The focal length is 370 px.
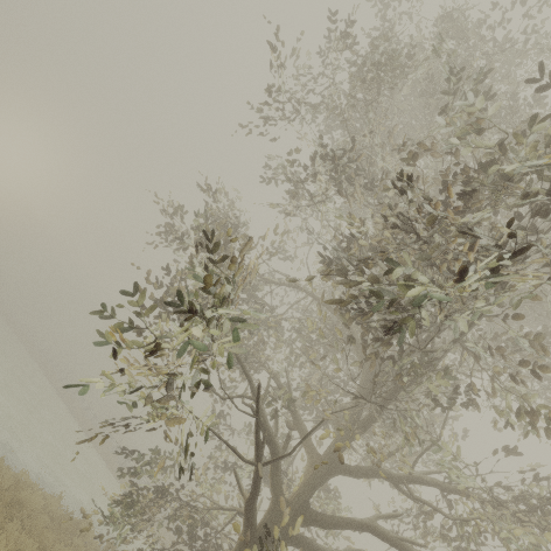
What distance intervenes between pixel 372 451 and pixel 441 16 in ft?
30.2

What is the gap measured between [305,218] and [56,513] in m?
11.3

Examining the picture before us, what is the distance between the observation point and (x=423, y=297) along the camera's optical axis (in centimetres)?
243

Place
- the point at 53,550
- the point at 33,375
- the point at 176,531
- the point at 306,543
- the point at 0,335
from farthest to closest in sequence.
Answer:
the point at 0,335, the point at 33,375, the point at 176,531, the point at 53,550, the point at 306,543

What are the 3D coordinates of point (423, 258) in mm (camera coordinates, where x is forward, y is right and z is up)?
(3633, 1446, 161)

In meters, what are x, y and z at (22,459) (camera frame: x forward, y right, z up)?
(13.80, -9.33, -6.82)

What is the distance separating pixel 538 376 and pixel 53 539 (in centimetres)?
1014

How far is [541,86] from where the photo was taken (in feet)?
13.0

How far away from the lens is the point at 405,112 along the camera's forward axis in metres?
10.2

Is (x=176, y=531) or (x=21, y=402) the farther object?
(x=21, y=402)

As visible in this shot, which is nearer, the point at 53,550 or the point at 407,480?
the point at 407,480

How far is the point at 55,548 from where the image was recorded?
334 inches

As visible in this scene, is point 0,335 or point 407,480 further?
point 0,335

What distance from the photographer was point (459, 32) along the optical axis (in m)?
8.74

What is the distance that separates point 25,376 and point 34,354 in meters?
15.1

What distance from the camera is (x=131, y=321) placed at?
4.53m

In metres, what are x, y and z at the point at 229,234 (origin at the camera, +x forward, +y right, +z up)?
(2.77, -0.34, 0.30)

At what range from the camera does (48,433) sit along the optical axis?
22075mm

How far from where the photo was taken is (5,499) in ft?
26.3

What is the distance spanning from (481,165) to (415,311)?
1992 millimetres

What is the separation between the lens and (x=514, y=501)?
646cm

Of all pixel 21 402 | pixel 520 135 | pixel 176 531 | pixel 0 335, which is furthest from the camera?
pixel 0 335
